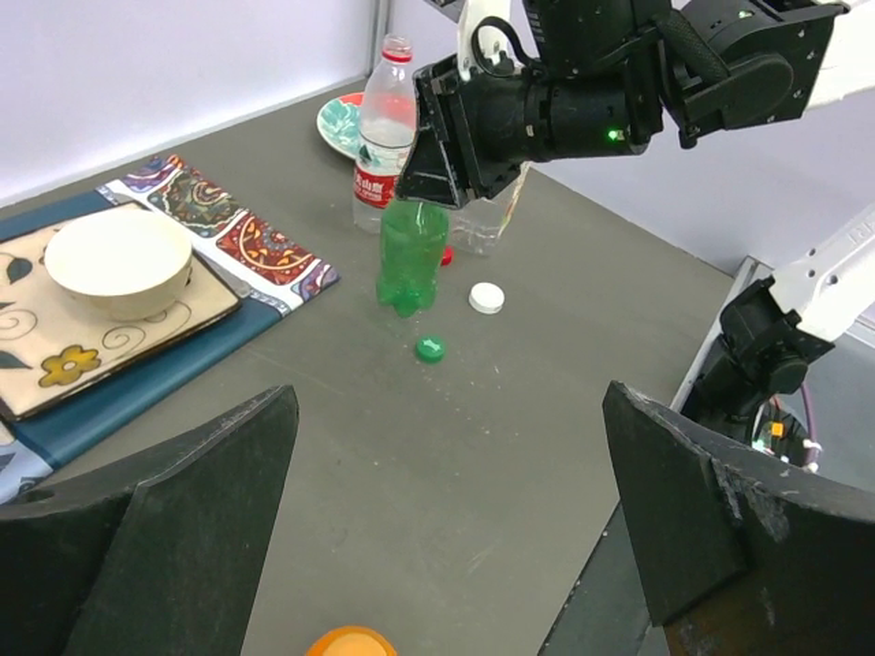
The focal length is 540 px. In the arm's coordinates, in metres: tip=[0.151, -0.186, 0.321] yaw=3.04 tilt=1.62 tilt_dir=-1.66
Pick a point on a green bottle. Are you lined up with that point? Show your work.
Green bottle: at (414, 231)
Spot straight below the gripper: (373, 652)
Gap right in the image ≈ -0.003 m
Gap up in the image ≈ 0.289 m
Image right, in the arm's axes = (cos(yaw), sin(yaw)) = (cos(3.04), sin(3.04)) = (-0.995, 0.101)
Image up, in the arm's axes = (-sin(yaw), cos(yaw)) = (-0.101, -0.995)
Move = gap right * image right + gap up * image up = -0.003 * (-0.995, 0.101) + 0.289 * (-0.101, -0.995) = (-0.026, -0.288) m
Target = tip + move = (0.151, -0.186) + (-0.026, -0.288) = (0.125, -0.474) m
Distance to move = sqrt((-0.026)^2 + (-0.288)^2) = 0.289 m
Lined up (within 0.02 m)? 0.289 >= 0.02, so no
